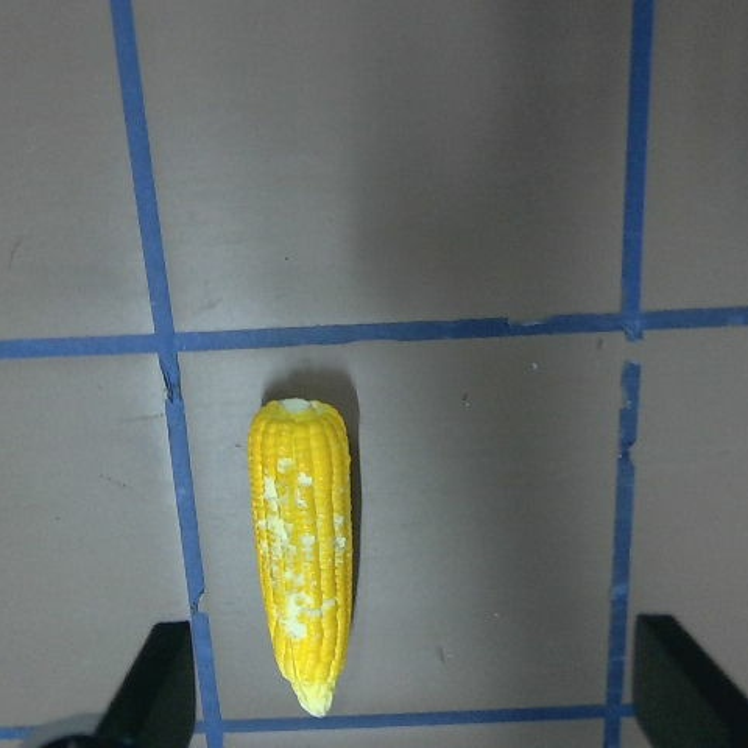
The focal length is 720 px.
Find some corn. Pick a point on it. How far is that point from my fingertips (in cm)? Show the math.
Where the fingertips would meet: at (407, 636), depth ≈ 16.0 cm
Corn: at (296, 443), depth ≈ 33.8 cm
Ahead = object depth - fingertip depth = 33.8 - 16.0 = 17.8 cm
Right of the fingertips ≈ -3.8 cm
Down from the fingertips ≈ -2.6 cm
Total distance = √(ahead² + right² + down²) = √(17.8² + (-3.8)² + (-2.6)²) = 18.4 cm
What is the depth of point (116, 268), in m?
0.362
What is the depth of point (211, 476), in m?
0.393
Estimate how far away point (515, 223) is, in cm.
35.6
